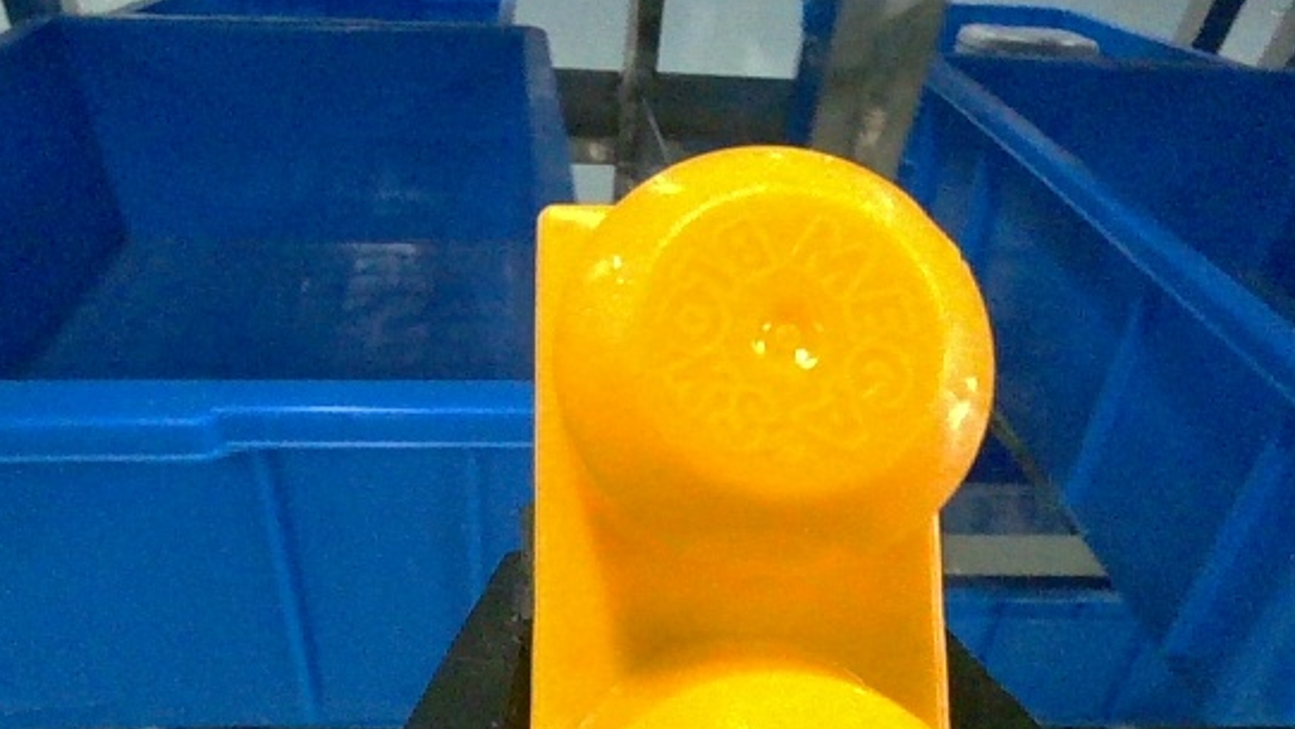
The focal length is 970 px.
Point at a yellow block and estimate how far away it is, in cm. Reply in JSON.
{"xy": [768, 405], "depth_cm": 6.0}
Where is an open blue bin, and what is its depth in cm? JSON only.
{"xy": [168, 421], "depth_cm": 27.6}
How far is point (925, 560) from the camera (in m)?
0.071
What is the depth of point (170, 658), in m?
0.349
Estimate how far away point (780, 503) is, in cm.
6.1
